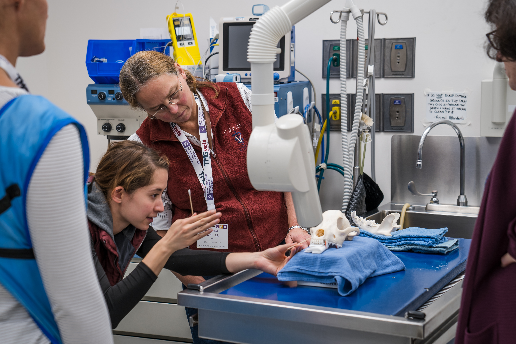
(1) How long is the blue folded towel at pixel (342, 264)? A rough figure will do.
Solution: Approx. 1 ft.
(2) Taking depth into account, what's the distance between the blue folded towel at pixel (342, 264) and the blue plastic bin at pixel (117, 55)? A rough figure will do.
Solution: Approx. 6 ft.
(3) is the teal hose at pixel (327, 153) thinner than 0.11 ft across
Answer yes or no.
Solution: Yes.
